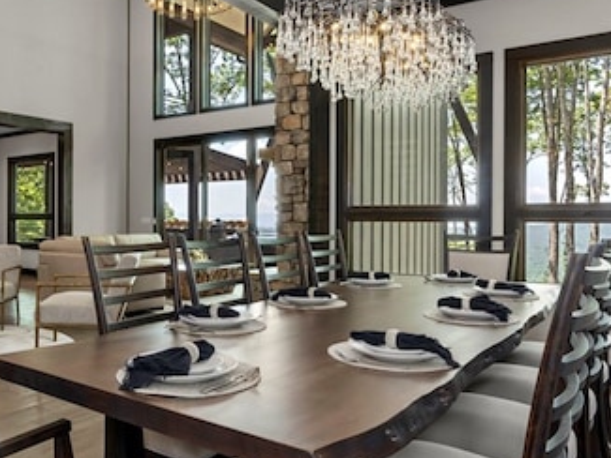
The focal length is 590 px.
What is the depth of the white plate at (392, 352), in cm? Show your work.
Edge pixels: (347, 346), (447, 349)
True size ≈ 24.6 cm
Size in pixels = √((447 − 347)² + (349 − 346)²) = 100 px
Depth = focal length × true size ÷ size in pixels = 590 × 24.6 ÷ 100 = 145.1 cm
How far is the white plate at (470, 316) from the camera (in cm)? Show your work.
Edge pixels: (426, 313), (515, 321)
True size ≈ 30.8 cm
Size in pixels = √((515 − 426)² + (321 − 313)²) = 89 px
Depth = focal length × true size ÷ size in pixels = 590 × 30.8 ÷ 89 = 204.2 cm
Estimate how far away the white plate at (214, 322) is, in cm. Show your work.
Edge pixels: (178, 320), (251, 321)
True size ≈ 23.7 cm
Size in pixels = √((251 − 178)² + (321 − 320)²) = 73 px
Depth = focal length × true size ÷ size in pixels = 590 × 23.7 ÷ 73 = 191.5 cm
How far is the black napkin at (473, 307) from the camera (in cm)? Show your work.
Edge pixels: (436, 306), (511, 311)
True size ≈ 26.3 cm
Size in pixels = √((511 − 436)² + (311 − 306)²) = 75 px
Depth = focal length × true size ÷ size in pixels = 590 × 26.3 ÷ 75 = 206.9 cm
